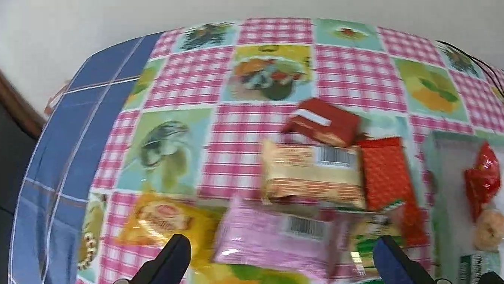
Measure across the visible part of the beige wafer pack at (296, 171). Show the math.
Actual span ~ 9.0 cm
Endpoints: (262, 169), (361, 177)
Apparent span = sqrt((361 - 262)**2 + (177 - 169)**2) = 99 px
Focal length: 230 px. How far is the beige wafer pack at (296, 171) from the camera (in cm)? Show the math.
Distance from the camera = focal length * actual span / apparent span = 230 * 9.0 / 99 = 20.9 cm
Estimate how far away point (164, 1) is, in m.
0.315
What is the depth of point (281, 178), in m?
0.191
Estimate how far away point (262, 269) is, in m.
0.195
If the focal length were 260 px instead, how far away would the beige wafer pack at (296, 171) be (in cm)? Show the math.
Distance from the camera = focal length * actual span / apparent span = 260 * 9.0 / 99 = 23.6 cm
